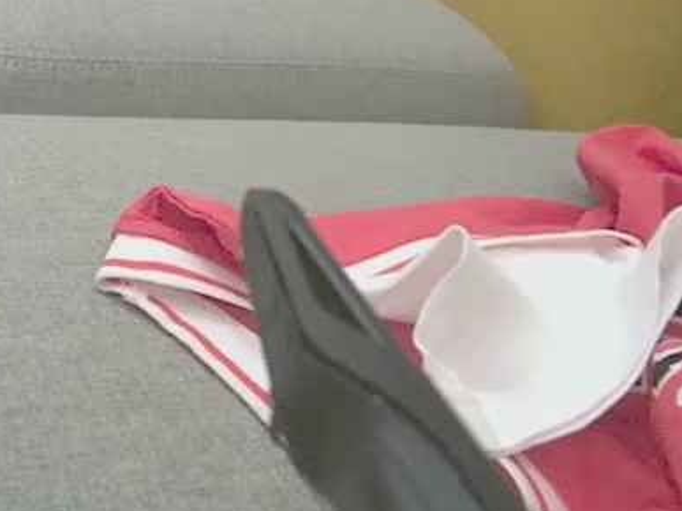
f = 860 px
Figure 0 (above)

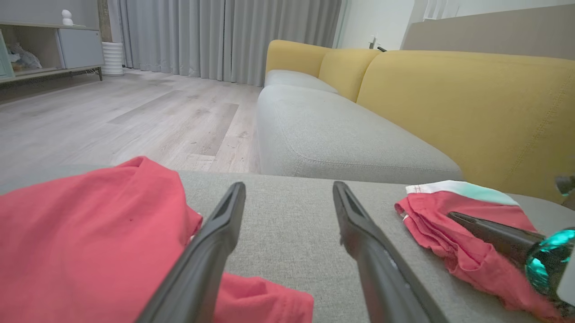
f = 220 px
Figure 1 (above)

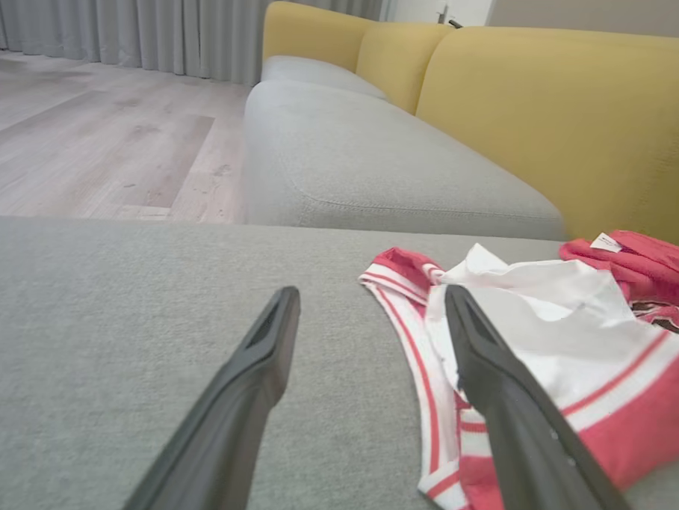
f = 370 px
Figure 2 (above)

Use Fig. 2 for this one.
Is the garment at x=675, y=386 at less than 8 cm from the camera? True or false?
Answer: false
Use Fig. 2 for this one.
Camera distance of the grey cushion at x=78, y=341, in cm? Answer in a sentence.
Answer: The distance between the lens and the grey cushion at x=78, y=341 is 19.4 cm.
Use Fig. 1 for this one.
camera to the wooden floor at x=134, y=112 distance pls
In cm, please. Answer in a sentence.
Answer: The wooden floor at x=134, y=112 appears at a camera distance of 153.8 cm.
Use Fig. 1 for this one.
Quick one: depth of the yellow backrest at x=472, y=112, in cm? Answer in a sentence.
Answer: From where the picture was taken, the yellow backrest at x=472, y=112 is about 68.3 cm away.
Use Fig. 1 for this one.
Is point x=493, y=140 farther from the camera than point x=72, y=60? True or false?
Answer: false
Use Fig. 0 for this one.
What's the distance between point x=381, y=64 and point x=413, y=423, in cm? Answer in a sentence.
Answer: A straight line from point x=381, y=64 to point x=413, y=423 would be 63.2 cm long.
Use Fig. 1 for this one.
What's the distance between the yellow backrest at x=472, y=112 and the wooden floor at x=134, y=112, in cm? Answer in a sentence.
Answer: The distance of the yellow backrest at x=472, y=112 from the wooden floor at x=134, y=112 is about 190.4 cm.
